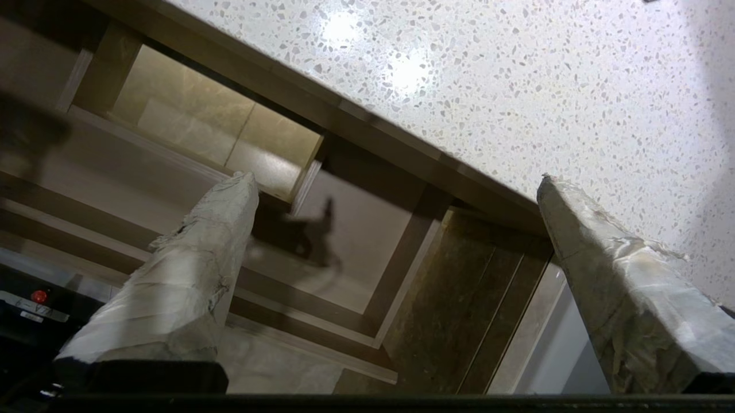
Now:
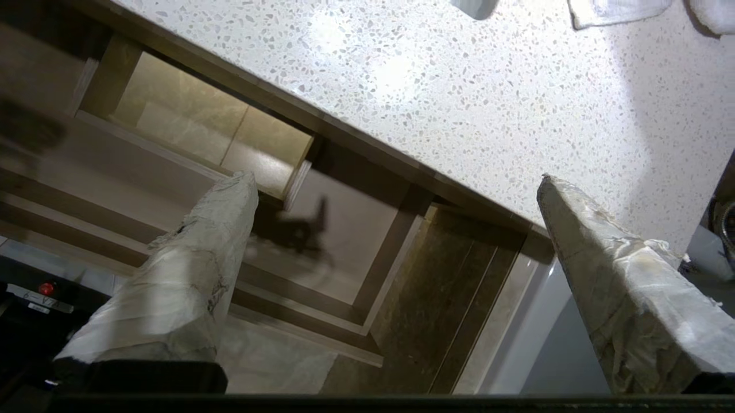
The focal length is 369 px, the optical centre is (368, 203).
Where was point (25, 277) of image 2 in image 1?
[17, 283]
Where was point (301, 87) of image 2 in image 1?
[317, 67]
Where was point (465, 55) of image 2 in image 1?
[515, 31]
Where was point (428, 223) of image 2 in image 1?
[444, 227]
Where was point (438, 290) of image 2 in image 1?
[456, 300]
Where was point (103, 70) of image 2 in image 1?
[98, 63]
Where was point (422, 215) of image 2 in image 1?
[440, 220]
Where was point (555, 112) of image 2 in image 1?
[619, 101]
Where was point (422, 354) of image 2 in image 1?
[439, 370]
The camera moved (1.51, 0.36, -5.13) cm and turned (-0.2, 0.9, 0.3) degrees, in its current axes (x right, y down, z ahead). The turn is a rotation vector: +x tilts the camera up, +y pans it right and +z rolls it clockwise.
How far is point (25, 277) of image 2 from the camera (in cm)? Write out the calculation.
Match in image 1: (17, 283)
Lens distortion: small
Without the rotation = (17, 283) rotated by (0.2, -0.9, -0.3) degrees = (6, 285)
Parallax in x = 6 - 25 = -19 px
Pixels from centre = 6 - 368 = -362 px
Depth = (focal length * move right - pixels from centre * move ahead) / parallax = (369 * 1.51 - (-362) * (-5.13)) / (-19) = (557.19 - 1857.06) / (-19) = -1299.87 / (-19) = 68.4 cm
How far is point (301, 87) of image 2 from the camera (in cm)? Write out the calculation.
Match in image 1: (317, 67)
Lens distortion: small
Without the rotation = (317, 67) rotated by (0.2, -0.9, -0.3) degrees = (310, 66)
Parallax in y = 66 - 87 = -21 px
Pixels from centre = 66 - 203 = -137 px
Depth = (focal length * move down - pixels from centre * move ahead) / parallax = (369 * 0.36 - (-137) * (-5.13)) / (-21) = (132.84 - 702.81) / (-21) = -569.97 / (-21) = 27.1 cm
